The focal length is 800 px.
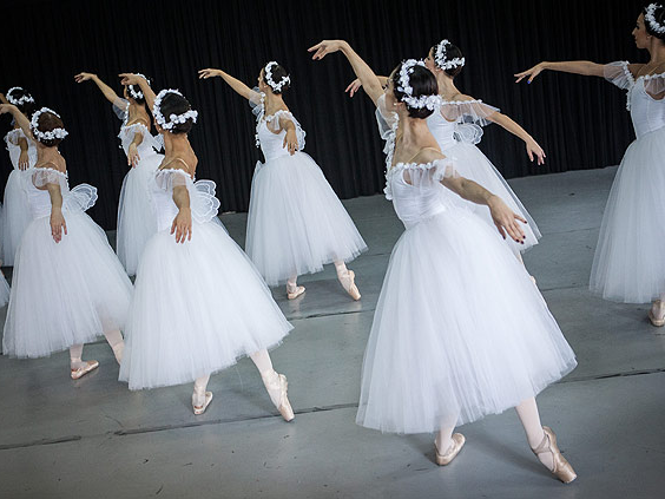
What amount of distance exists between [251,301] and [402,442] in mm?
922

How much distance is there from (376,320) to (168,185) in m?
1.21

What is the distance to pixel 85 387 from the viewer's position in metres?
4.25

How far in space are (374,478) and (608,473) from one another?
2.60 feet

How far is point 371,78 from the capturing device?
3745 mm

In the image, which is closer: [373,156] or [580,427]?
[580,427]

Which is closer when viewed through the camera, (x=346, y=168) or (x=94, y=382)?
(x=94, y=382)

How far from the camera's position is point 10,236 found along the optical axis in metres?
7.36

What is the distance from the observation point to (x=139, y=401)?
3.94 m

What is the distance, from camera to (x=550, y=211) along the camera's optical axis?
6.77 m

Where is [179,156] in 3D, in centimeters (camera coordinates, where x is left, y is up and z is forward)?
(67, 41, 350)

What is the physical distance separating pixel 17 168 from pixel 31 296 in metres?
2.77

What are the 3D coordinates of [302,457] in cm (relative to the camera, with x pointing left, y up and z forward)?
(12, -80, 308)

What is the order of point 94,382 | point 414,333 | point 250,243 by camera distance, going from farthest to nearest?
point 250,243 > point 94,382 > point 414,333

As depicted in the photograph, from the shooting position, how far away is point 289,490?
2.85 meters

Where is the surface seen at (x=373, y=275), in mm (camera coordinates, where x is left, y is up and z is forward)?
(-285, -182, 5570)

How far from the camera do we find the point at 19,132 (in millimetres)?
6577

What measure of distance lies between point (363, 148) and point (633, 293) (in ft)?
18.2

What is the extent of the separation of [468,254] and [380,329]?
0.42m

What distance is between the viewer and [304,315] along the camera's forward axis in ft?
16.2

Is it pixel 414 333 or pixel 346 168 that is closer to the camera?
pixel 414 333

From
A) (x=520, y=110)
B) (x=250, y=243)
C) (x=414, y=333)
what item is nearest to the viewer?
(x=414, y=333)

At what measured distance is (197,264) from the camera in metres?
3.49
